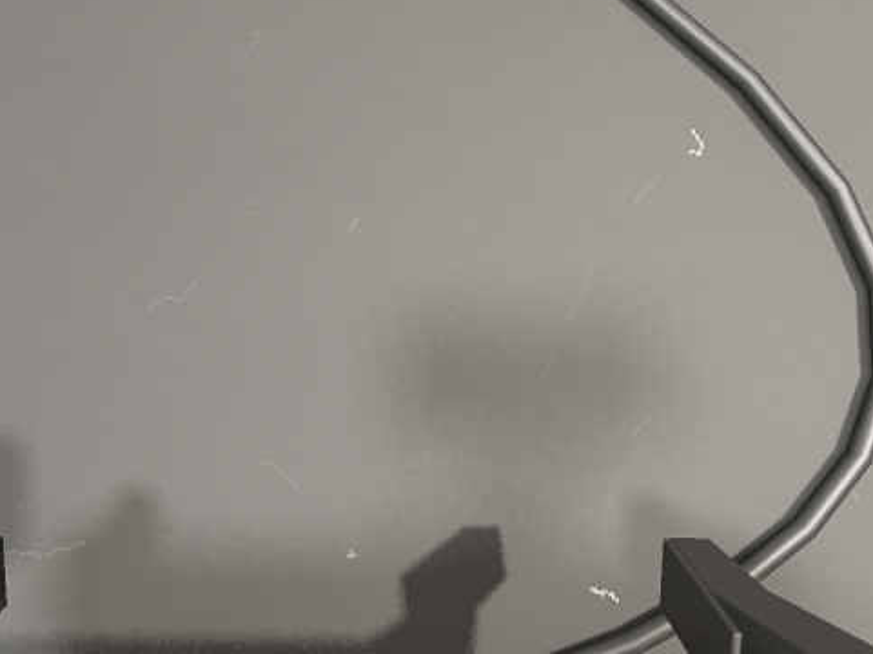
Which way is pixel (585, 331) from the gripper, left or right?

right

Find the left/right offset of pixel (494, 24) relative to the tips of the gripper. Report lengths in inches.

1.3 inches right

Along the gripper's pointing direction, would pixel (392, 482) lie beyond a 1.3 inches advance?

yep

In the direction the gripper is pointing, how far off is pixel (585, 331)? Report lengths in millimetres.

63 millimetres

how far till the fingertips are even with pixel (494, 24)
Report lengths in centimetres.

8.4 centimetres

